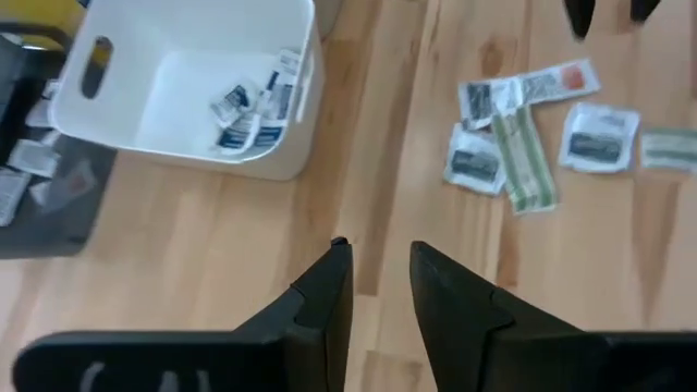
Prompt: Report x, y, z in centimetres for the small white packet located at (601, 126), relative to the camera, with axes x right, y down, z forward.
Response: [20.3, -5.8, 28.2]

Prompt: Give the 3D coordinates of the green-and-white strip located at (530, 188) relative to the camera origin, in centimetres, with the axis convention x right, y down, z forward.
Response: [14.4, -0.8, 28.0]

